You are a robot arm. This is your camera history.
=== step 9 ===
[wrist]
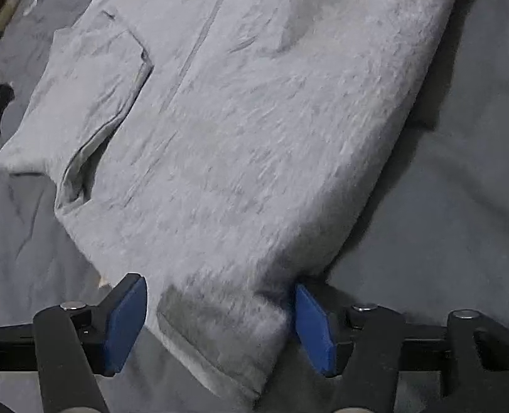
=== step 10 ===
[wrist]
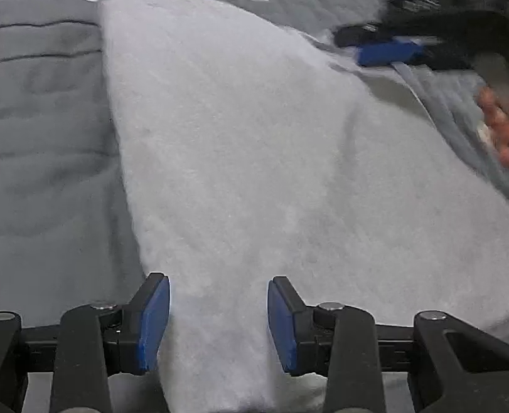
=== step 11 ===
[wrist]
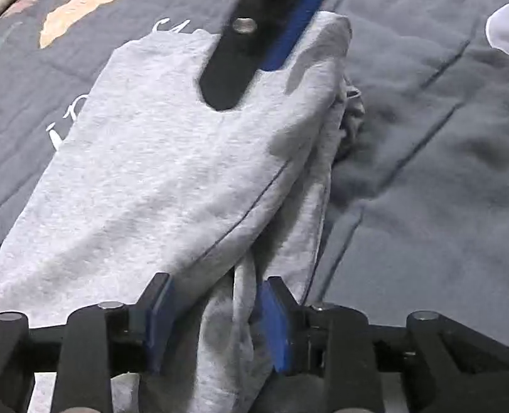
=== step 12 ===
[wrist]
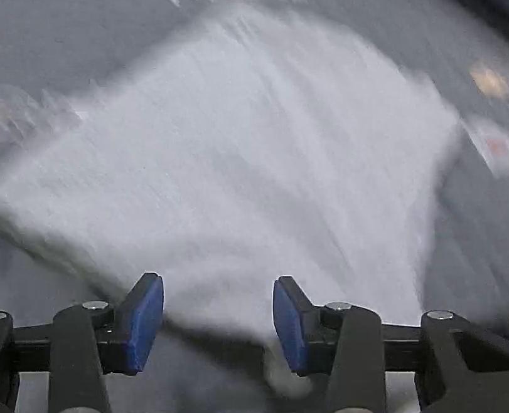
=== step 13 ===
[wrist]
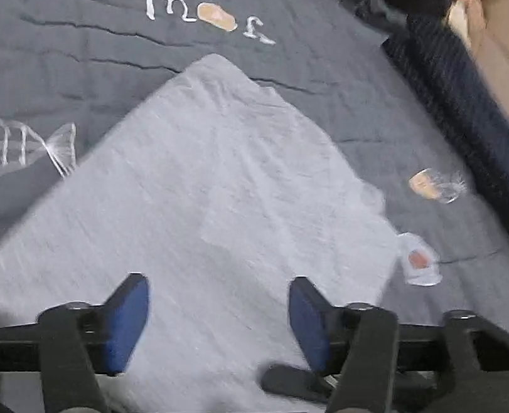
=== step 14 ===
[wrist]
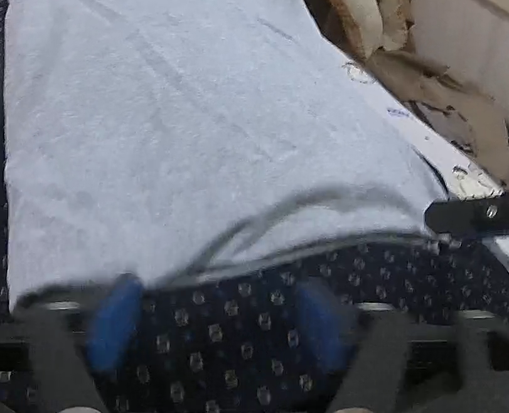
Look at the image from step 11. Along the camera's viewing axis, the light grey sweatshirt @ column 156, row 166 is 27 cm out.
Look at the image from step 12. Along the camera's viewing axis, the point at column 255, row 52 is 41 cm out.
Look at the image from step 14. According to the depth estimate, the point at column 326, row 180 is 20 cm from the camera.
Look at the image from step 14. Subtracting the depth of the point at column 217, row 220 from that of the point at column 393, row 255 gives 3 cm.
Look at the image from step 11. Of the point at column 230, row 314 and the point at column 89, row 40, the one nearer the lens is the point at column 230, row 314.
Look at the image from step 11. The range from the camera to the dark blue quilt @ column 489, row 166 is 20 cm.
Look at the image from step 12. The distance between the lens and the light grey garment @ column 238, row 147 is 31 cm.
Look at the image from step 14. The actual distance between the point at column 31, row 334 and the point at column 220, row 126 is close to 14 cm.
